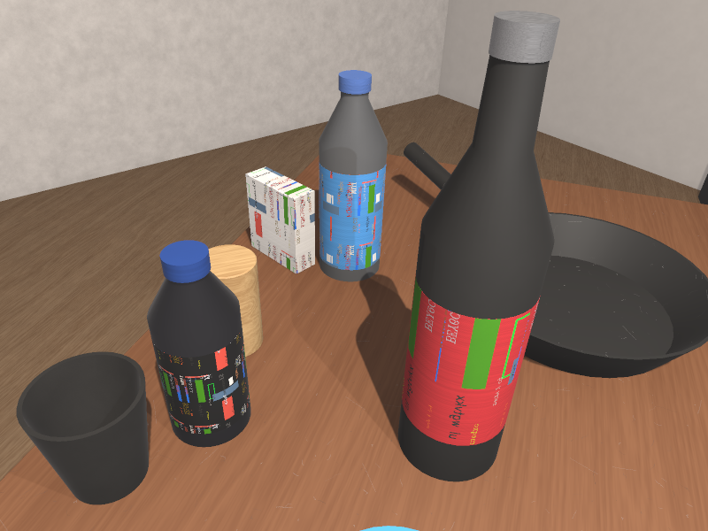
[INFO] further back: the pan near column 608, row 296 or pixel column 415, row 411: the pan near column 608, row 296
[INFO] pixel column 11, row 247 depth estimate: 2166 millimeters
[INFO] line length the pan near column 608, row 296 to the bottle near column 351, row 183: 291 millimeters
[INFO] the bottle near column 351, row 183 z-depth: 532 millimeters
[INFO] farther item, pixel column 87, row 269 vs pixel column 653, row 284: pixel column 87, row 269
